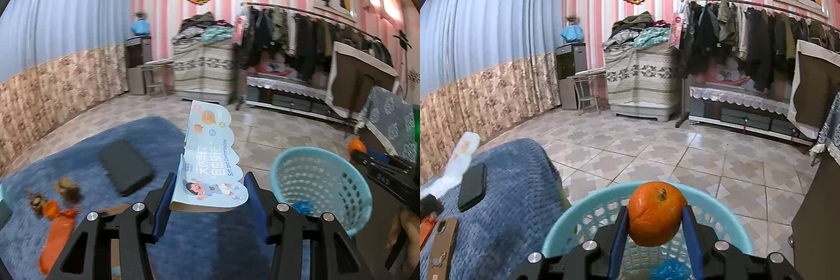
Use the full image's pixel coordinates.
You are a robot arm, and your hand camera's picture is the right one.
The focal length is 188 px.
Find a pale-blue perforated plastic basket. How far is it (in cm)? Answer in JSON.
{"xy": [557, 235], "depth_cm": 19.9}
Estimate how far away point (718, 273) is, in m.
0.06
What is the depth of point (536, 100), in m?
2.31
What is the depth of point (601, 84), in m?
2.33
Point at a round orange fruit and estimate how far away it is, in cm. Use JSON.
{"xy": [655, 217], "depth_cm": 10.6}
